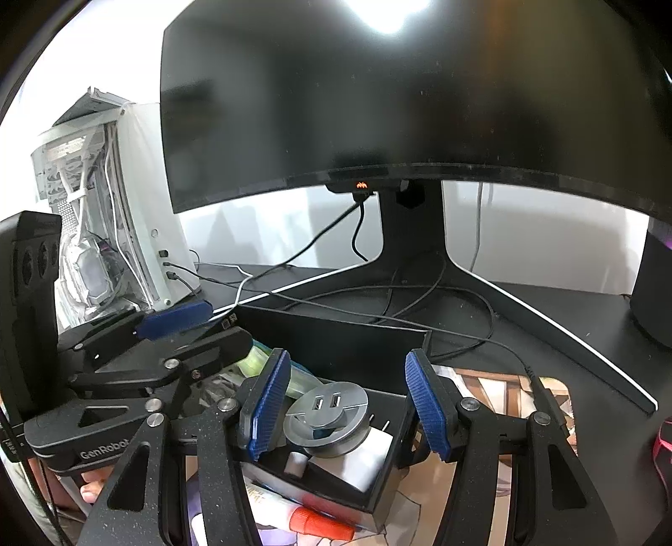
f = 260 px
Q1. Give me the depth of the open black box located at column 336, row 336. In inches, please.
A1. 7.6 in from the camera.

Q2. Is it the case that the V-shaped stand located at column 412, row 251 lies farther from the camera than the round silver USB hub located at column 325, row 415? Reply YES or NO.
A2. YES.

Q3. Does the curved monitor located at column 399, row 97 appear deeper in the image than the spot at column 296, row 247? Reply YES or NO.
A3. NO.

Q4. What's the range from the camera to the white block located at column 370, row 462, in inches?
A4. Somewhere near 5.1 in.

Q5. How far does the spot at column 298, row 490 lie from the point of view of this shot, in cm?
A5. About 8.6 cm from the camera.

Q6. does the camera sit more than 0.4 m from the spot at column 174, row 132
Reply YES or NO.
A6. NO.

